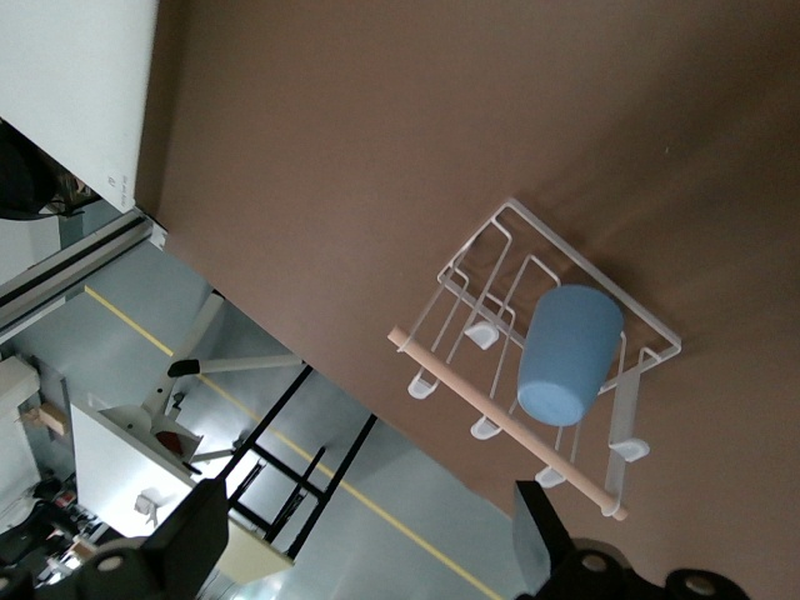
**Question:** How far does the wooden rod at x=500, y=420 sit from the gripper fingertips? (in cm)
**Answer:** Measured at the fingertips, my distance to the wooden rod at x=500, y=420 is 24.6 cm.

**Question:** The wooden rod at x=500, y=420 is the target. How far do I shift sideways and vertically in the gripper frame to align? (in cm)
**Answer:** In the tool frame, pointing the fingers straight at the wooden rod at x=500, y=420 calls for a shift of 8.8 cm right and 5.1 cm down.

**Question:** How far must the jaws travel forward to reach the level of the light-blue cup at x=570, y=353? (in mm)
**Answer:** Along where the gripper points, the separation between its tips and the light-blue cup at x=570, y=353 is 218 mm.

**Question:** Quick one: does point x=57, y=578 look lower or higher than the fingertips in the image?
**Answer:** Point x=57, y=578 is lower in the image.

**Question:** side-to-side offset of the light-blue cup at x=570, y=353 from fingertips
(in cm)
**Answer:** In the left-right direction, the light-blue cup at x=570, y=353 is displaced from the claw by 14.1 cm right.

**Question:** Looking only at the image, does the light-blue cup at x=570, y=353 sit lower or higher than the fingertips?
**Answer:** In the image, the light-blue cup at x=570, y=353 appears higher than the fingertips.

